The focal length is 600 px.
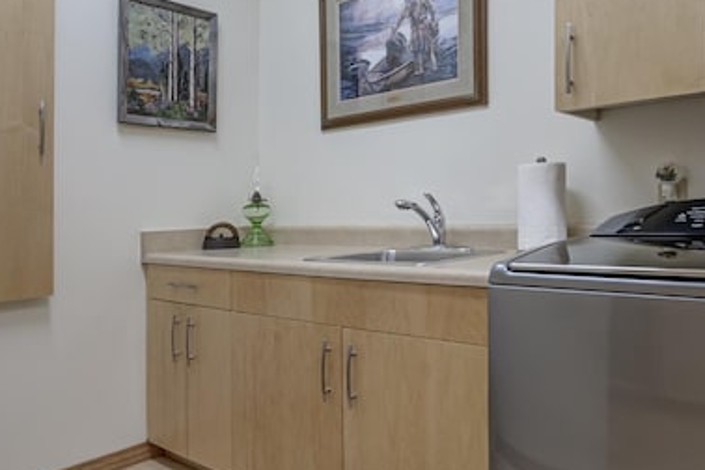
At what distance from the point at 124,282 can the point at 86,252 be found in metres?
0.20

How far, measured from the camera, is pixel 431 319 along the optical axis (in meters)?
1.60

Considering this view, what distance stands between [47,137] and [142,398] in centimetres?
113

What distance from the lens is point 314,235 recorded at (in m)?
2.76

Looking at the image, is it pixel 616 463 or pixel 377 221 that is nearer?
pixel 616 463

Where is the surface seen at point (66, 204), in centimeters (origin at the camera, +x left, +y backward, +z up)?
(109, -232, 12)

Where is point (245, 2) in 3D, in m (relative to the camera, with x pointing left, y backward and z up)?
(0.52, -2.93, 1.14)

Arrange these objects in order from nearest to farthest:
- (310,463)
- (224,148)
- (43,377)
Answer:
1. (310,463)
2. (43,377)
3. (224,148)

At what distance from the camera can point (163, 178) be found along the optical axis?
263cm

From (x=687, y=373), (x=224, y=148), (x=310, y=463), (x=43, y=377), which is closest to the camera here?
(x=687, y=373)

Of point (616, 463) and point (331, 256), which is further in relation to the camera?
point (331, 256)

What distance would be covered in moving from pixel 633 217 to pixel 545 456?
0.78 m

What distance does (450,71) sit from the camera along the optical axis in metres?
2.24

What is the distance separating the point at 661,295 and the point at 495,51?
1327 millimetres

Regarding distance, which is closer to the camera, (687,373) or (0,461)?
(687,373)

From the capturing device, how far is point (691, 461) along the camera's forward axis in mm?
996

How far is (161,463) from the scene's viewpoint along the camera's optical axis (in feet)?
8.37

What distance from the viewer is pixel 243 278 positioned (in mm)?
2125

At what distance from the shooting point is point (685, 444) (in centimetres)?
100

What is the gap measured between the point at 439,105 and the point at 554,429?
1426 millimetres

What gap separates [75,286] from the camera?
2.36 m

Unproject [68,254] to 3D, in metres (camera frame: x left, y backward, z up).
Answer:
(1.09, -2.34, -0.07)

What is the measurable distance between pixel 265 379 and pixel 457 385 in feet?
2.49
